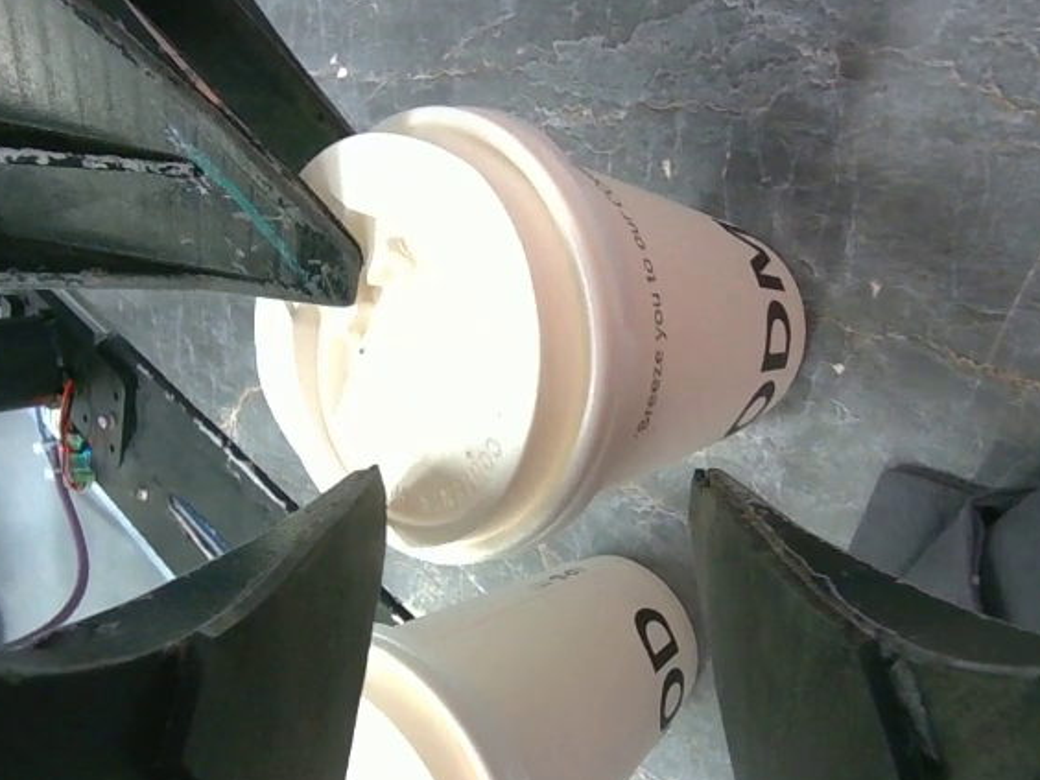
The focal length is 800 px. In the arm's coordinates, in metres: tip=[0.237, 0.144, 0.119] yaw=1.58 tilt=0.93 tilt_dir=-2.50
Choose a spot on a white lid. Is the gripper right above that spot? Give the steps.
White lid: pixel (426, 351)
Where the gripper would land: (537, 485)
Gap right in the image ≈ -0.016 m
Gap up in the image ≈ 0.025 m
Image right, in the arm's axes = (cos(yaw), sin(yaw)) = (cos(1.58), sin(1.58)) = (-0.009, 1.000)
Image up, in the arm's axes = (-sin(yaw), cos(yaw)) = (-1.000, -0.009)
Move = gap right * image right + gap up * image up = -0.016 * (-0.009, 1.000) + 0.025 * (-1.000, -0.009) = (-0.025, -0.016) m
Target = tip + move = (0.237, 0.144) + (-0.025, -0.016) = (0.212, 0.128) m
Length of the move = sqrt((-0.025)^2 + (-0.016)^2) = 0.030 m
Lined up (within 0.02 m)? 0.030 >= 0.02, so no
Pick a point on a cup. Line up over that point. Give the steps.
Cup: pixel (530, 686)
Where the gripper would land: (537, 485)
Gap right in the image ≈ -0.027 m
Gap up in the image ≈ -0.065 m
Image right, in the arm's axes = (cos(yaw), sin(yaw)) = (cos(1.58), sin(1.58)) = (-0.009, 1.000)
Image up, in the arm's axes = (-sin(yaw), cos(yaw)) = (-1.000, -0.009)
Move = gap right * image right + gap up * image up = -0.027 * (-0.009, 1.000) + (-0.065) * (-1.000, -0.009) = (0.065, -0.026) m
Target = tip + move = (0.237, 0.144) + (0.065, -0.026) = (0.302, 0.118) m
Length of the move = sqrt(0.065^2 + (-0.026)^2) = 0.070 m
Lined up already (within 0.02 m)? 0.070 >= 0.02, so no
